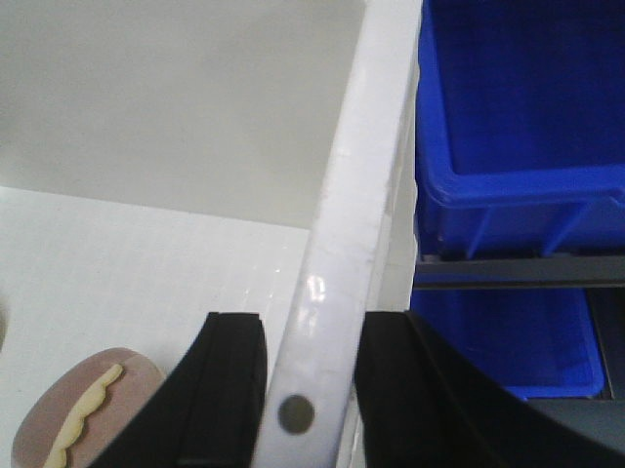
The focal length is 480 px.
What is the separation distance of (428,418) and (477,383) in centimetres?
1.1

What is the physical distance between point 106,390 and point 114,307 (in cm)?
8.7

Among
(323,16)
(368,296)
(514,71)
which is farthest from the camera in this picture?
(514,71)

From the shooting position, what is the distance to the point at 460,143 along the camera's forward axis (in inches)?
21.21

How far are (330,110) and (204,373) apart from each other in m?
0.185

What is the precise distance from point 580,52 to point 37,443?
0.626 metres

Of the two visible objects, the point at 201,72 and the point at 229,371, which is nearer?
the point at 229,371

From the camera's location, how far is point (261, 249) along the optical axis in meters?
0.354

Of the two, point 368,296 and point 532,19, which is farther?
point 532,19

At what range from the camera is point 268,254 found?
0.351 metres

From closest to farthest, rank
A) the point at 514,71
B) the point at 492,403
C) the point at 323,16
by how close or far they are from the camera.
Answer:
the point at 492,403
the point at 323,16
the point at 514,71

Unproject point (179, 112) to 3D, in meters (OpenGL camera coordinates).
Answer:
(-0.073, 0.057, -0.265)

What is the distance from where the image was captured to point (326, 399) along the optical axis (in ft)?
0.283

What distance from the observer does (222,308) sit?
338 millimetres

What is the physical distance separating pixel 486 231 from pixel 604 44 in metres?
0.337

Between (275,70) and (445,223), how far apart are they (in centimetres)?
20.0

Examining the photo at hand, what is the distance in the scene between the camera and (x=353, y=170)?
0.393 feet

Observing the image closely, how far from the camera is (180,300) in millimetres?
342

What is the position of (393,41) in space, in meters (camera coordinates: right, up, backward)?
(0.022, 0.049, -0.134)

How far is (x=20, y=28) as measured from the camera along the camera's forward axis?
23.7 centimetres

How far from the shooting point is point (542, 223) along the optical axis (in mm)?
377

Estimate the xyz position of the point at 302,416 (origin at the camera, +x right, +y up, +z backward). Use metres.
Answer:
(-0.002, -0.034, -0.083)

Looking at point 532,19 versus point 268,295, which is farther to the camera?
point 532,19
